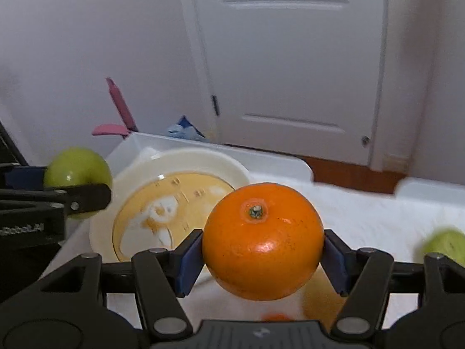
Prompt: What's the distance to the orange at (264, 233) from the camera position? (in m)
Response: about 0.115 m

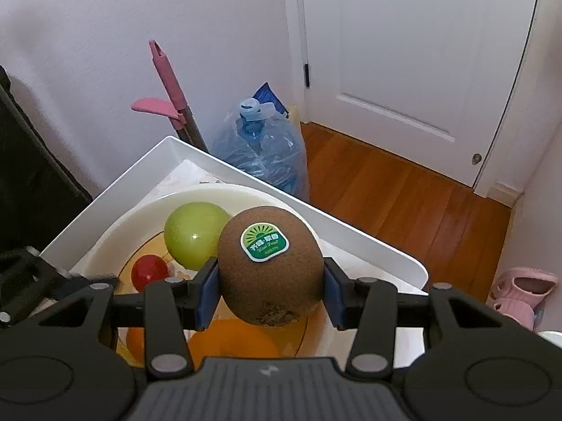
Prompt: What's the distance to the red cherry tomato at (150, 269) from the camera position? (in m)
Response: about 0.245 m

